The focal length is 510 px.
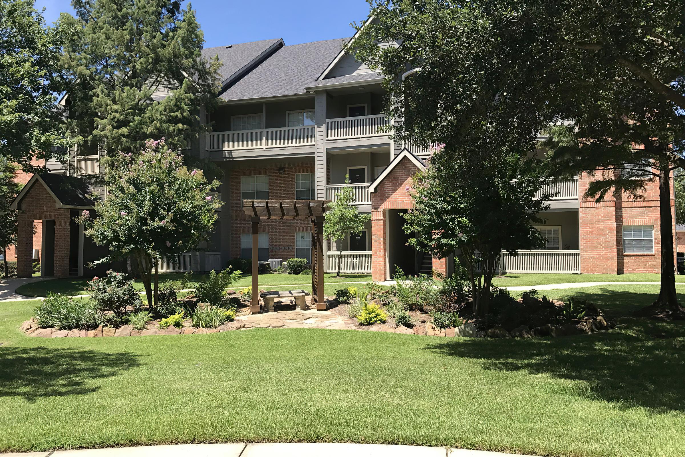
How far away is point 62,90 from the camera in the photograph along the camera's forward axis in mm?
22156

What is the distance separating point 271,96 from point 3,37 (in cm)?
1188

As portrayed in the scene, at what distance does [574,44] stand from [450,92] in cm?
195

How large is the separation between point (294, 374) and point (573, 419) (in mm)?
3465

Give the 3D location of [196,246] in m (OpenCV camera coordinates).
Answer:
(-3.88, 0.48, 13.42)

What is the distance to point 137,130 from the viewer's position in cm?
2231

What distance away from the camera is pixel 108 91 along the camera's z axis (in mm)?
23469

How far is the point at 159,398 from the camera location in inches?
222

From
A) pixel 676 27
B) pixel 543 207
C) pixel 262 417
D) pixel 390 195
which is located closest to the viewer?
pixel 262 417

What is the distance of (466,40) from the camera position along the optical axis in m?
7.69

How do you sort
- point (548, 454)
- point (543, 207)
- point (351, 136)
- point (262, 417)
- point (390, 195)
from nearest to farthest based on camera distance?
point (548, 454) → point (262, 417) → point (543, 207) → point (390, 195) → point (351, 136)

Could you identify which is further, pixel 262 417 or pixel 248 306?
pixel 248 306

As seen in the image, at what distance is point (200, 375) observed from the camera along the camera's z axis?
678cm

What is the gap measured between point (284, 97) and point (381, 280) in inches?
482

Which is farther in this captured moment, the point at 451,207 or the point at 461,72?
the point at 451,207

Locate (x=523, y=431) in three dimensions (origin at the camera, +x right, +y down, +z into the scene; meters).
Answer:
(1.60, 1.80, 4.48)

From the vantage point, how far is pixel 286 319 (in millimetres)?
12094

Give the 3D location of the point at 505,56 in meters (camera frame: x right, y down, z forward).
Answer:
(2.41, -2.54, 7.48)

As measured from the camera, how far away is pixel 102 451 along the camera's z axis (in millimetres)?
4258

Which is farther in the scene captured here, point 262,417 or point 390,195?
point 390,195

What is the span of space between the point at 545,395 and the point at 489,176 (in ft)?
17.9

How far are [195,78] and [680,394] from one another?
2645 cm

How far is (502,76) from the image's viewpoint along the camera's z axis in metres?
7.62
